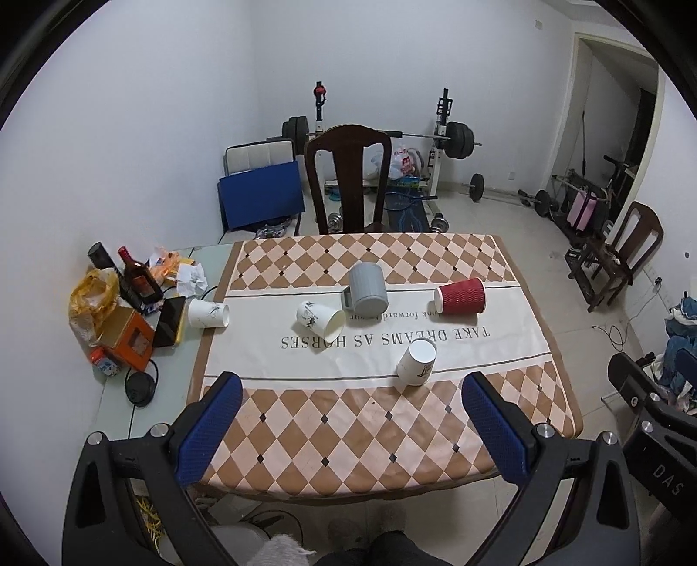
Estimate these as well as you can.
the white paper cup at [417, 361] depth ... 17 in
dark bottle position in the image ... [137, 278]
